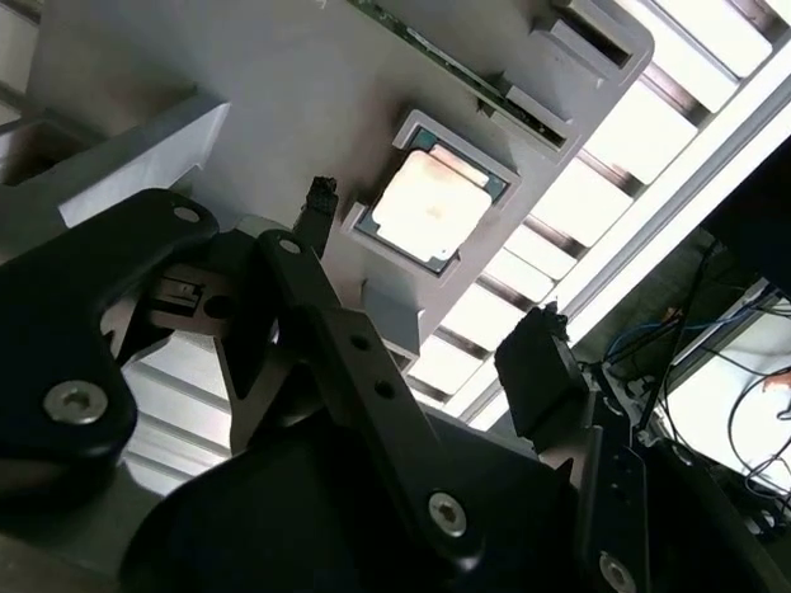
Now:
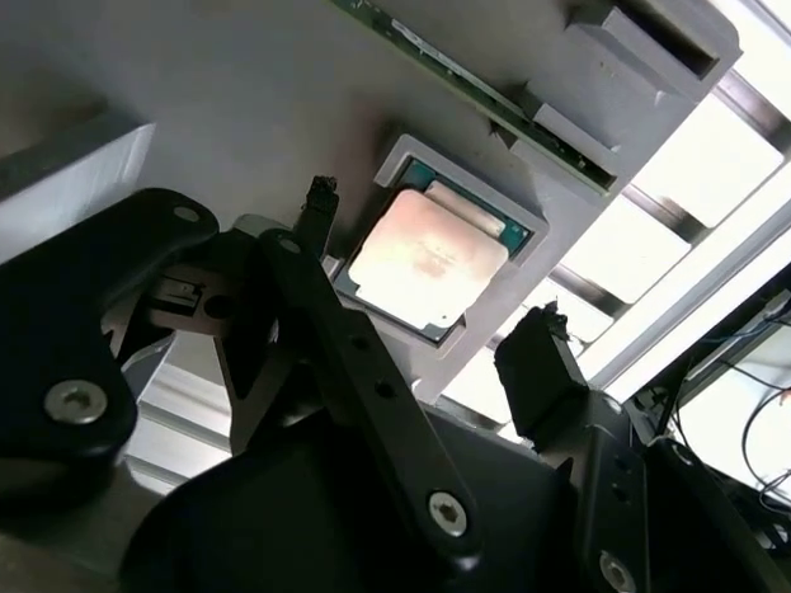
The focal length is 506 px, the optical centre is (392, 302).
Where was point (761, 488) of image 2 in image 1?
[747, 473]
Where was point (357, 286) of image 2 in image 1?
[378, 226]
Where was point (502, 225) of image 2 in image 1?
[486, 178]
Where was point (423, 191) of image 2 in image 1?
[428, 151]
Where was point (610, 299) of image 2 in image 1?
[574, 244]
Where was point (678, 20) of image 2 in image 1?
[603, 28]
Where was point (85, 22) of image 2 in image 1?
[186, 28]
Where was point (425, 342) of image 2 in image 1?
[429, 273]
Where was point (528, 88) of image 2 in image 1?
[504, 76]
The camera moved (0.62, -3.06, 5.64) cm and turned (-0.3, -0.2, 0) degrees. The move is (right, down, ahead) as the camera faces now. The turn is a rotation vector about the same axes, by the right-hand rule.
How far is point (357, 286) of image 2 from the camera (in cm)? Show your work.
Match in image 1: (378, 226)
Lens distortion: small
Without the rotation = (378, 226) rotated by (0.3, 0.2, 0) degrees = (380, 223)
Parallax in y = 223 - 286 = -63 px
Pixels from centre = 223 - 302 = -79 px
Depth = (focal length * move down - pixels from centre * move ahead) / parallax = (506 * (-3.06) - (-79) * 5.64) / (-63) = (-1548.36 - (-445.56)) / (-63) = -1102.8 / (-63) = 17.5 cm
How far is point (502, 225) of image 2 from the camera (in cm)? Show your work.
Match in image 1: (486, 178)
Lens distortion: small
Without the rotation = (486, 178) rotated by (0.3, 0.2, 0) degrees = (488, 175)
Parallax in y = 175 - 225 = -50 px
Pixels from centre = 175 - 302 = -127 px
Depth = (focal length * move down - pixels from centre * move ahead) / parallax = (506 * (-3.06) - (-127) * 5.64) / (-50) = (-1548.36 - (-716.28)) / (-50) = -832.08 / (-50) = 16.6 cm
